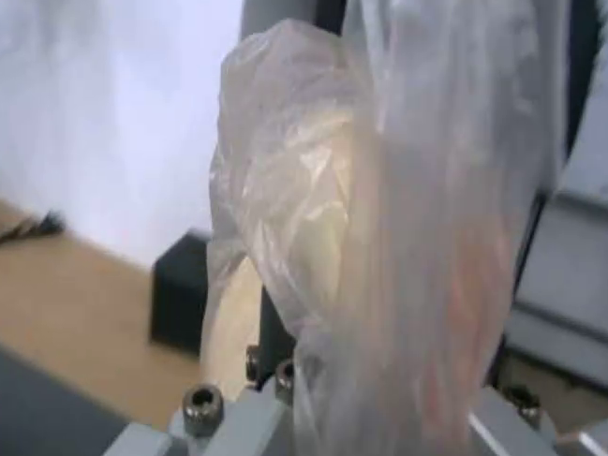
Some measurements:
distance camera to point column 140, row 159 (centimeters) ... 79.3
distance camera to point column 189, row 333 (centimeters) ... 62.7
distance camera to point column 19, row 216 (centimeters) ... 84.0
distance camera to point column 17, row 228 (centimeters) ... 78.4
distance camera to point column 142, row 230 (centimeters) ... 82.4
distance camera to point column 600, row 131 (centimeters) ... 241.1
